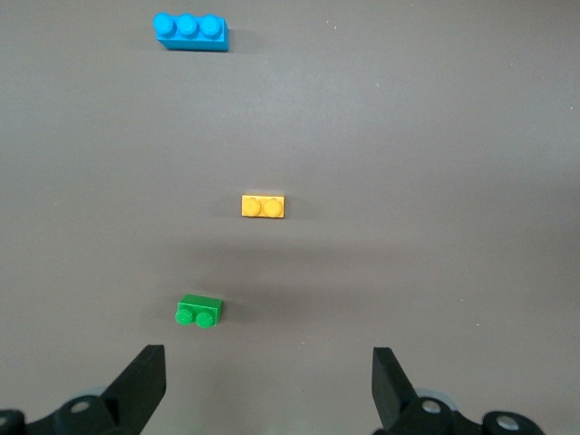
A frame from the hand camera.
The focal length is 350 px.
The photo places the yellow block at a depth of 20.6 inches.
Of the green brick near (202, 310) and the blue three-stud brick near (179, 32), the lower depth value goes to the blue three-stud brick.
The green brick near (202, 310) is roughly 2.5 inches across.
